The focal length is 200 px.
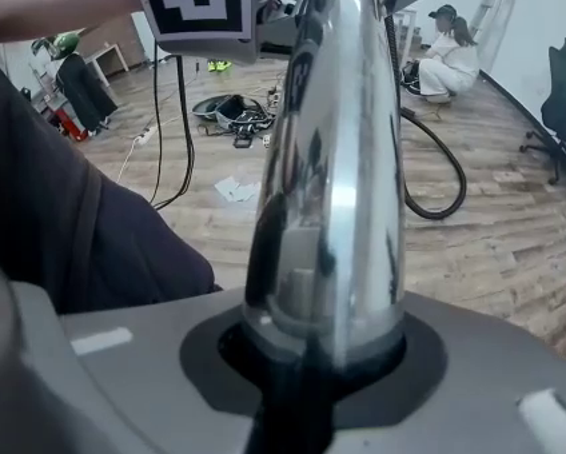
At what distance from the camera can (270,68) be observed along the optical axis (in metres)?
2.004

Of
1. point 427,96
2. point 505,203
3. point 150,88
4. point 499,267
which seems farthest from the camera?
point 150,88

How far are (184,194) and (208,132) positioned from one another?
0.605 m

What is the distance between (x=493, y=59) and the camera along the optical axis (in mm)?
1170

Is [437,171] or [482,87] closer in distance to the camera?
[437,171]

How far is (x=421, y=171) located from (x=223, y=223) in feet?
3.946

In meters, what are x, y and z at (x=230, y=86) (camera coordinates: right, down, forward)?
(-0.648, -1.513, 1.901)

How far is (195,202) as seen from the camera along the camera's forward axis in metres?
1.194

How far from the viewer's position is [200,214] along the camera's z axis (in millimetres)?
1149

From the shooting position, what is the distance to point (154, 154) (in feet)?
4.914

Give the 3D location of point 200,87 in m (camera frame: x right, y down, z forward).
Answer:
(-1.048, -1.580, 2.006)

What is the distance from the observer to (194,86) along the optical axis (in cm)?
206.8

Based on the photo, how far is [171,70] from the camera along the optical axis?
8.311 feet

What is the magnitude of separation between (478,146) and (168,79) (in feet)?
12.460

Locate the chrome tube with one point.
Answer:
[341,166]

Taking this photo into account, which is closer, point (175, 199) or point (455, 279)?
point (455, 279)

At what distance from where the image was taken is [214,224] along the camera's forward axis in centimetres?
110.2

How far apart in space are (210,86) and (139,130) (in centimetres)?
93.5
